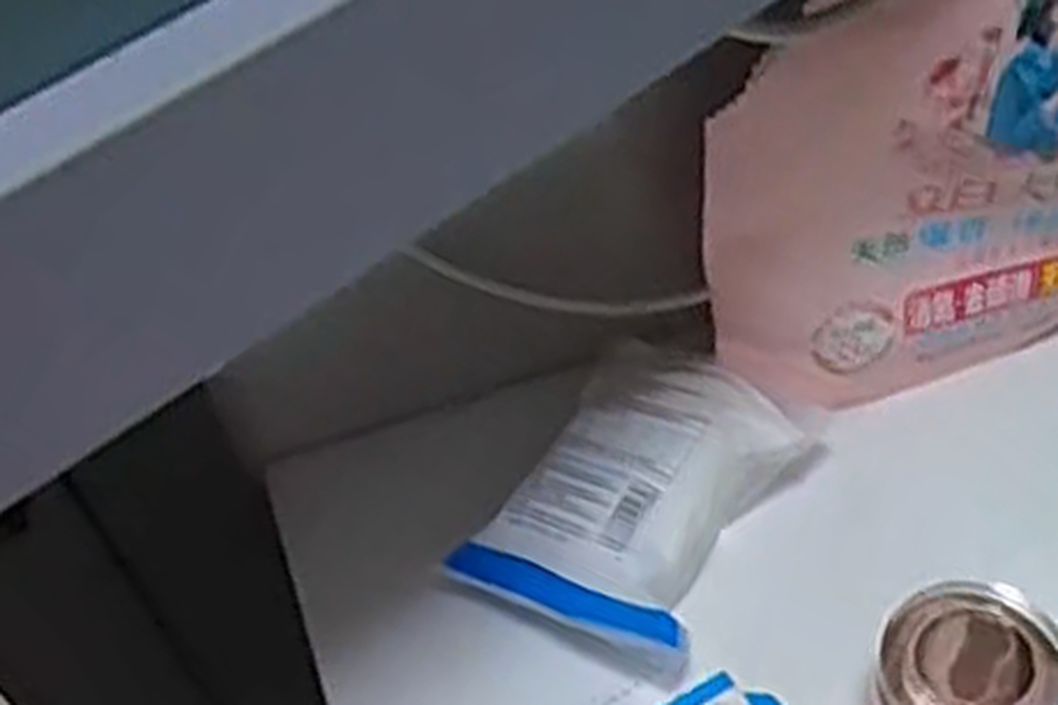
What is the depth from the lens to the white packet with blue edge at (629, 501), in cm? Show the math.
Opposite edges: (714, 363), (551, 621)
Actual size parallel to the image plane ~ 11.7 cm
Size in the image = sqrt((714 - 551)**2 + (621 - 363)**2) = 305 px
Focal length ~ 1440 px
Distance from the camera = focal length * actual size / size in the image = 1440 * 11.7 / 305 = 55.2 cm
